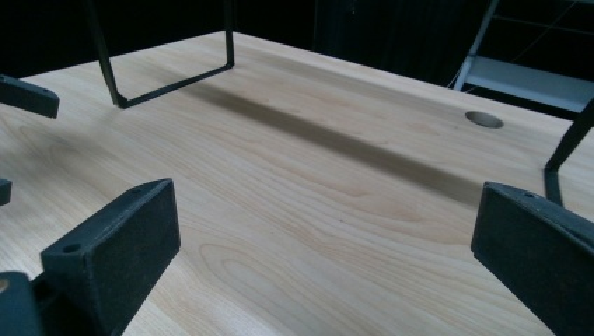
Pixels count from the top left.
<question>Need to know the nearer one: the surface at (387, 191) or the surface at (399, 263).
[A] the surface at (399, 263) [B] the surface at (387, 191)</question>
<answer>[A]</answer>
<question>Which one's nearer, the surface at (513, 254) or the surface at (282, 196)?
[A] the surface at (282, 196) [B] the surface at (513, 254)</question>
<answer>[B]</answer>
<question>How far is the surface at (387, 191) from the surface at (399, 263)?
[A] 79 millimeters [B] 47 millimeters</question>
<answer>[A]</answer>
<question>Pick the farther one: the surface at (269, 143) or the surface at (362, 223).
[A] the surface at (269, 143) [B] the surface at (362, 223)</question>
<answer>[A]</answer>
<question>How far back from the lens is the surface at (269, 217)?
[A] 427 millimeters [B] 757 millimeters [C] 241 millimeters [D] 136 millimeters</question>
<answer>[C]</answer>
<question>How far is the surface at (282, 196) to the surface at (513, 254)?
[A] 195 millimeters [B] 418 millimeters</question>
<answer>[A]</answer>
